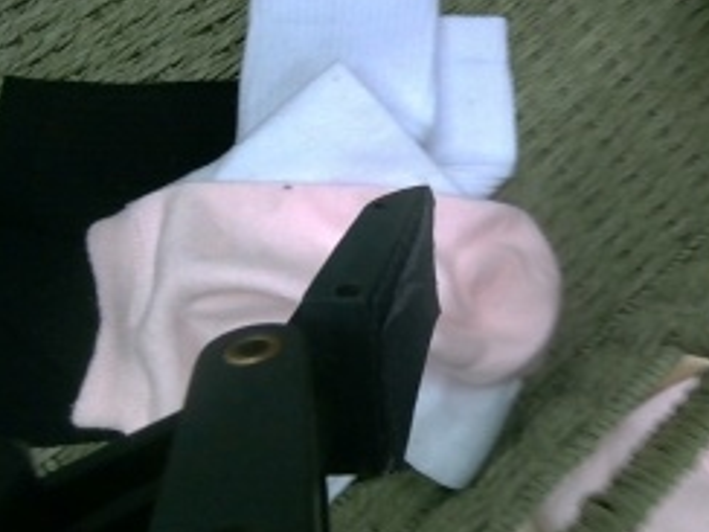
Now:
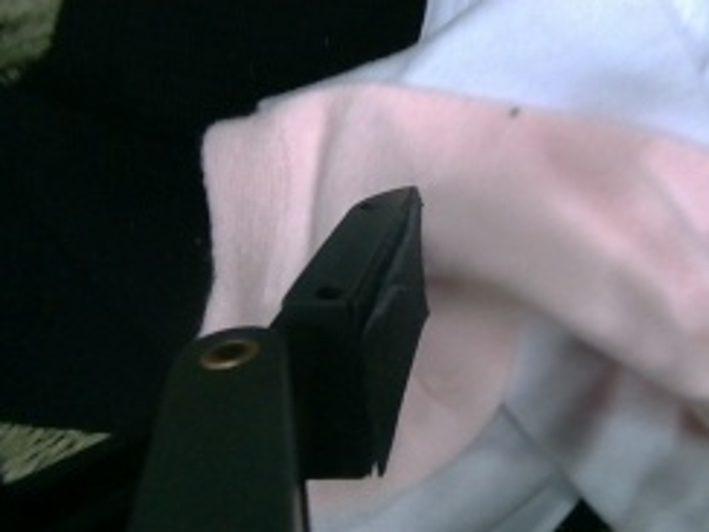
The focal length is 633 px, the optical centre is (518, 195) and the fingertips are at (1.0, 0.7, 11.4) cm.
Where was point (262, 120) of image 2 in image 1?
[124, 215]
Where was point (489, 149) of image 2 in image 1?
[273, 212]
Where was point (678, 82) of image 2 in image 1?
[401, 153]
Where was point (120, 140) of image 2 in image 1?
[30, 241]
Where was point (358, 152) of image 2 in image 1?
[185, 226]
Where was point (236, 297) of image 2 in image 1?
[114, 328]
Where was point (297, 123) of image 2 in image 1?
[145, 213]
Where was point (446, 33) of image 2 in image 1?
[241, 144]
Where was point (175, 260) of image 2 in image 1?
[74, 312]
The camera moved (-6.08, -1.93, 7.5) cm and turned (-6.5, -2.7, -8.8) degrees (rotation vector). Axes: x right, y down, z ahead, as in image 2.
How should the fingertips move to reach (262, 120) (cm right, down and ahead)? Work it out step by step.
In image 1: (124, 215)
Lens distortion: small
Without the rotation = (124, 215) rotated by (6.5, 2.7, 8.8) degrees = (168, 87)
Parallax in x = 168 - 262 = -94 px
Pixels from centre = 168 - 518 = -350 px
Depth = (focal length * move right - pixels from centre * move ahead) / parallax = (633 * (-6.08) - (-350) * 7.5) / (-94) = (-3848.64 - (-2625)) / (-94) = -1223.64 / (-94) = 13.0 cm
Right of the camera = (x - centre x) * depth / focal length = (262 - 518) * 13.0 / 633 = -5.3 cm
Down from the camera = (y - centre y) * depth / focal length = (120 - 195) * 13.0 / 633 = -1.5 cm
Offset = (right, down, depth) - fingertips = (-5.3, -1.5, 13.0) - (1.0, 0.7, 11.4) = (-6.3, -2.2, 1.6) cm
Would the fingertips close on that exact spot? no
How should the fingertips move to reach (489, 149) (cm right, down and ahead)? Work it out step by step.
In image 1: (273, 212)
Lens distortion: small
Without the rotation = (273, 212) rotated by (6.5, 2.7, 8.8) degrees = (311, 106)
Parallax in x = 311 - 489 = -178 px
Pixels from centre = 311 - 518 = -207 px
Depth = (focal length * move right - pixels from centre * move ahead) / parallax = (633 * (-6.08) - (-207) * 7.5) / (-178) = (-3848.64 - (-1552.5)) / (-178) = -2296.14 / (-178) = 12.9 cm
Right of the camera = (x - centre x) * depth / focal length = (489 - 518) * 12.9 / 633 = -0.6 cm
Down from the camera = (y - centre y) * depth / focal length = (149 - 195) * 12.9 / 633 = -0.9 cm
Offset = (right, down, depth) - fingertips = (-0.6, -0.9, 12.9) - (1.0, 0.7, 11.4) = (-1.6, -1.6, 1.5) cm
Would the fingertips close on that exact spot? no
